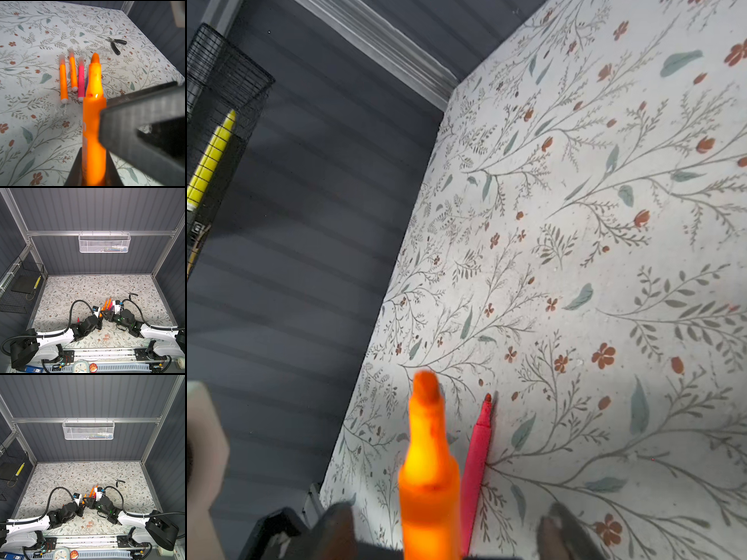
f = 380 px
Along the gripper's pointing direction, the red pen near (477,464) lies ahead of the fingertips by 16.0 cm.
